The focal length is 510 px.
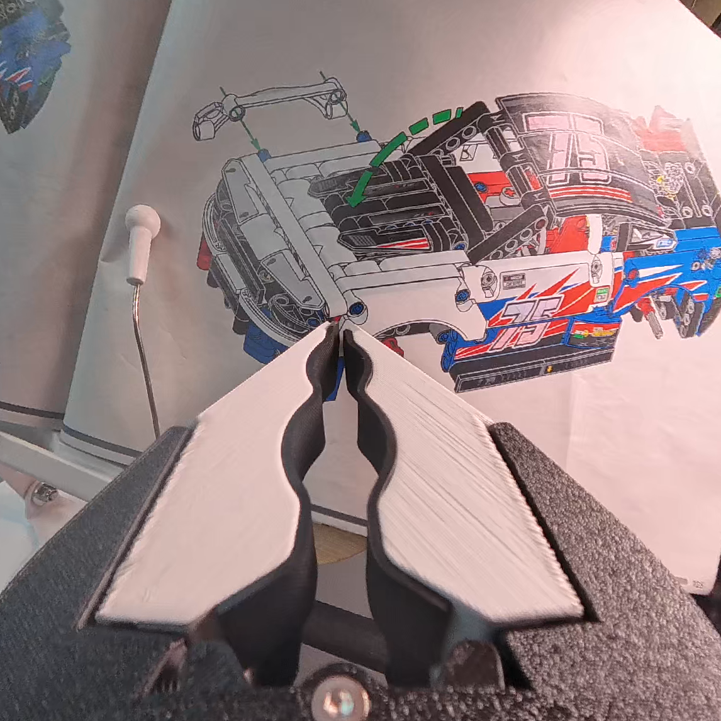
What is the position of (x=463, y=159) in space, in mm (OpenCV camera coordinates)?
(30, -59, 152)

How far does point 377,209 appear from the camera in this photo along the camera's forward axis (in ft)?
0.500

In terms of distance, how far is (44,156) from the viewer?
16.7 cm

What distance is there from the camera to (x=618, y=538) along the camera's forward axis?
7.4 cm

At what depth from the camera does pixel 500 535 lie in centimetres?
7.4

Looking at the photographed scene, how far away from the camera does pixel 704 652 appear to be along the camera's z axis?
0.060 meters

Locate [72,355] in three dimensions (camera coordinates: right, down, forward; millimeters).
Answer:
(-98, -1, 170)

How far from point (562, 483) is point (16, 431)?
175mm

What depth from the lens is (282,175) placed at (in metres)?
0.155

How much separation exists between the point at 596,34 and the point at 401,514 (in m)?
0.158

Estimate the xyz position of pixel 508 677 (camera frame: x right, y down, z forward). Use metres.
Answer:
(0.017, 0.037, 0.058)

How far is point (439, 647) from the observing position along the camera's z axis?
69 millimetres

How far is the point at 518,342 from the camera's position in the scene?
16.1 cm

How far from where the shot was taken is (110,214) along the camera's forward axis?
169 millimetres
